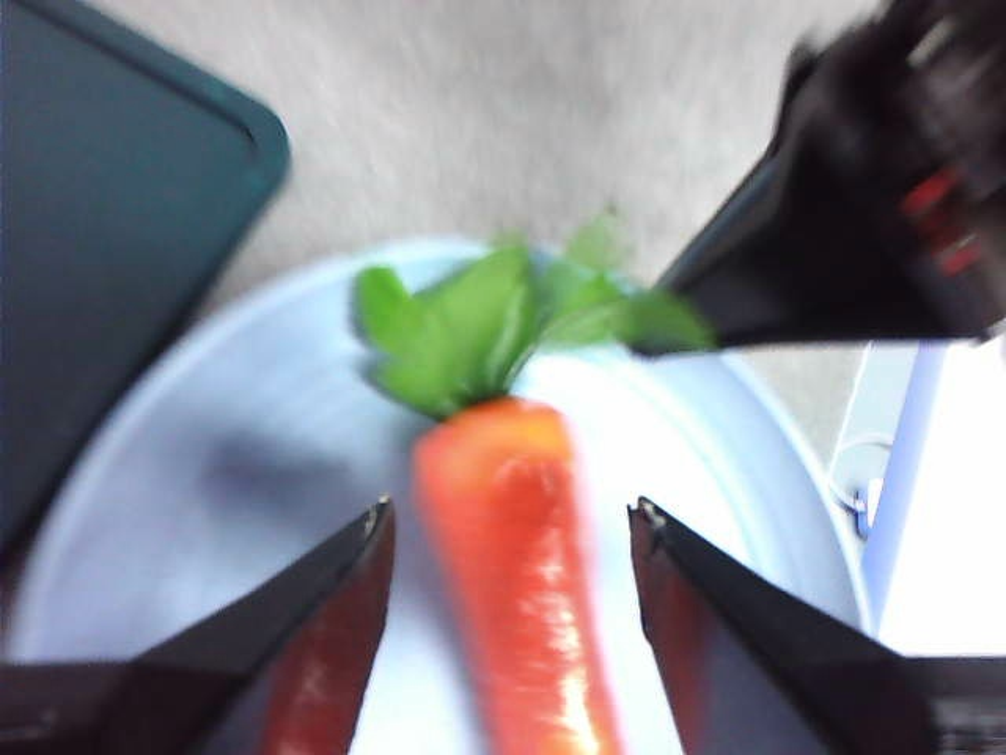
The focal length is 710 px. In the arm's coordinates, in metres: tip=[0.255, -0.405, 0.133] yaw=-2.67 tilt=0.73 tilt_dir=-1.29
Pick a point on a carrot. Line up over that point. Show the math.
Carrot: at (511, 584)
Going straight down, the gripper lands at: (458, 575)
Error right in the image ≈ -0.003 m
Error up in the image ≈ -0.012 m
Image right, in the arm's axes = (cos(yaw), sin(yaw)) = (cos(-2.67), sin(-2.67)) = (-0.891, -0.454)
Image up, in the arm's axes = (-sin(yaw), cos(yaw)) = (0.454, -0.891)
Move = error right · image right + error up · image up = -0.003 · (-0.891, -0.454) + (-0.012) · (0.454, -0.891) = (-0.003, 0.012) m
New position = tip + move = (0.255, -0.405) + (-0.003, 0.012) = (0.252, -0.393) m
Length of the move = √((-0.003)² + 0.012²) = 0.012 m
Lined up to begin with (within 0.02 m)? 0.012 < 0.02, so yes
